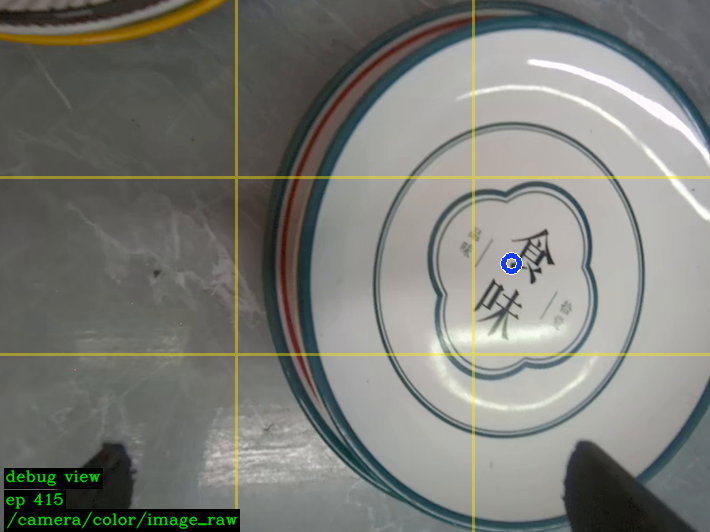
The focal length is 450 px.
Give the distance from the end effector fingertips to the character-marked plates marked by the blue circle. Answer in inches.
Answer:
4.5
